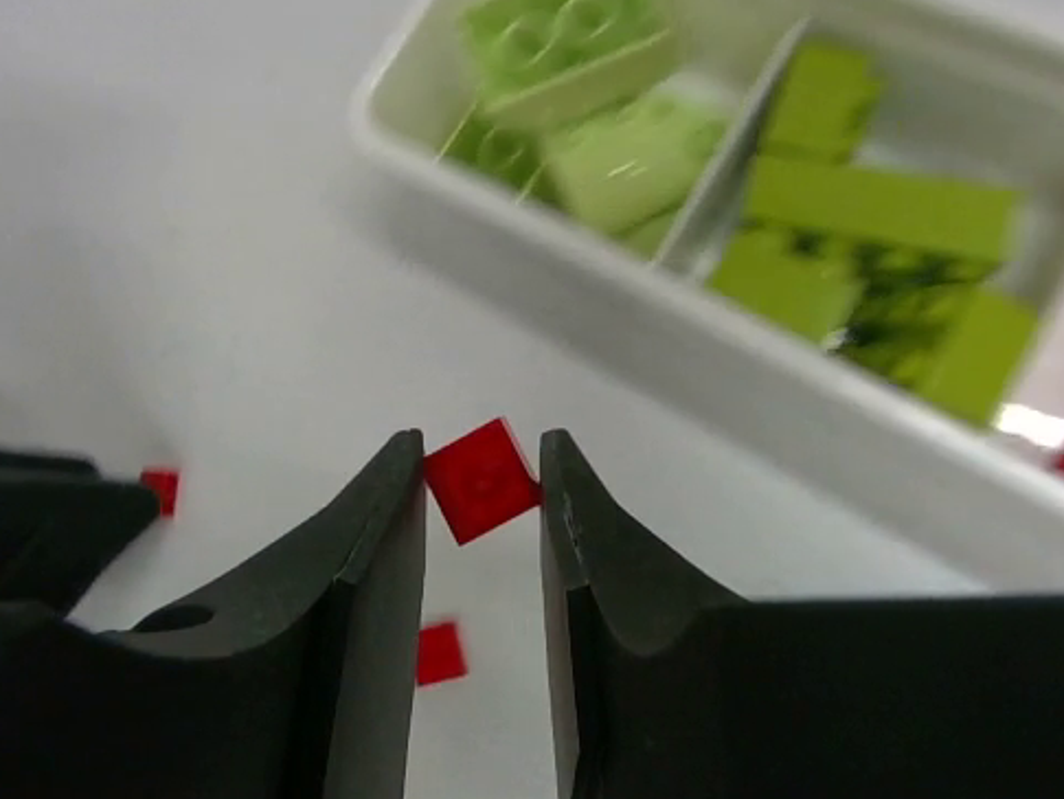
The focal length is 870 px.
Before I do anything, I need to know how wide the tiny red brick at pixel (479, 479) is. Measure in millimetres. Format: JSON
Answer:
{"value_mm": 16}
How much is the distance from the white tray at pixel (990, 102) to the tiny red brick at pixel (479, 479)? Measure in millimetres. Format: JSON
Answer:
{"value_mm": 164}
